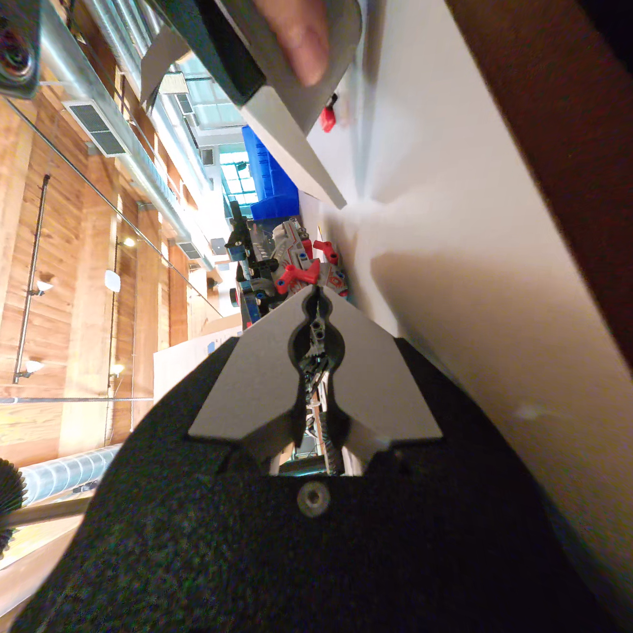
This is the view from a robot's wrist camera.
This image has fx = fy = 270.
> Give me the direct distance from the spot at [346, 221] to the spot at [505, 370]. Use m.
0.15 metres
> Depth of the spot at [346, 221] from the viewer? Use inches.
7 inches or so.
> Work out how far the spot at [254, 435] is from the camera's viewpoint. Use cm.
Around 6 centimetres.
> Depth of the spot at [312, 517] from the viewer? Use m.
About 0.05 metres from the camera.
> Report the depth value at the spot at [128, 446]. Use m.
Its depth is about 0.06 metres.
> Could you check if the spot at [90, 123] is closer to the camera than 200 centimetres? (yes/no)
no
